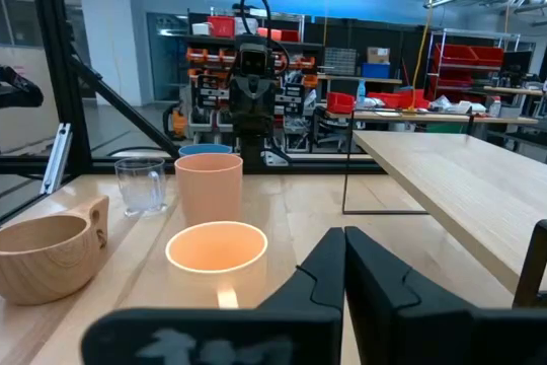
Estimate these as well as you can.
### If the robot turned its wrist camera as little as possible so that the wooden cup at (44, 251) just slipped out of view, would it turn right or left?
1. left 2. right
2

### An arrow in the image starts at the wooden cup and ends at the mug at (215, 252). Ignoring vertical movement, which way does it point, right or left?
1. right 2. left
1

### During a left-to-right gripper sweep in the camera's view, is the mug reached before or after the gripper's present spot?
1. before 2. after
1

